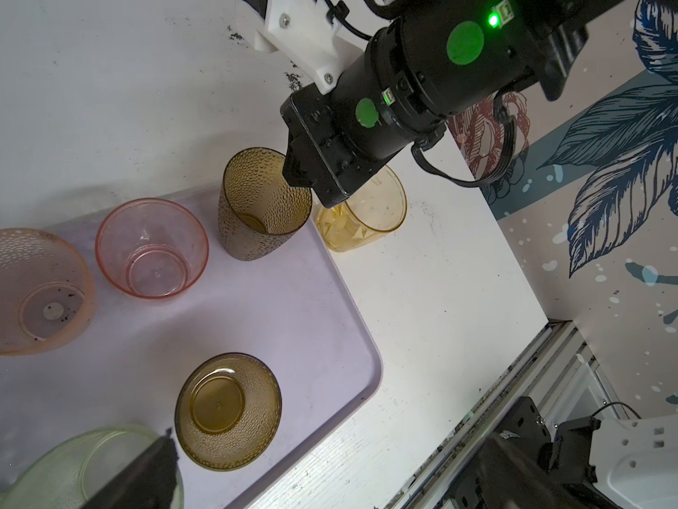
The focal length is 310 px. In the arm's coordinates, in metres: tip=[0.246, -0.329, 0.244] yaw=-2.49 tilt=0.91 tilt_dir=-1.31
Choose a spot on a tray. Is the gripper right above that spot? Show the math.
Tray: at (272, 308)
Where the gripper would land: (213, 416)
Gap right in the image ~ 0.049 m
Gap up in the image ~ 0.099 m
Image right, in the arm's axes = (cos(yaw), sin(yaw)) = (cos(-2.49), sin(-2.49)) = (-0.795, -0.606)
Image up, in the arm's axes = (-sin(yaw), cos(yaw)) = (0.606, -0.795)
Move = gap right * image right + gap up * image up = 0.049 * (-0.795, -0.606) + 0.099 * (0.606, -0.795) = (0.021, -0.108) m
New position = tip + move = (0.246, -0.329) + (0.021, -0.108) = (0.267, -0.437) m
Length of the move = sqrt(0.021**2 + (-0.108)**2) = 0.110 m
Lined up (within 0.02 m)? 0.110 >= 0.02, so no
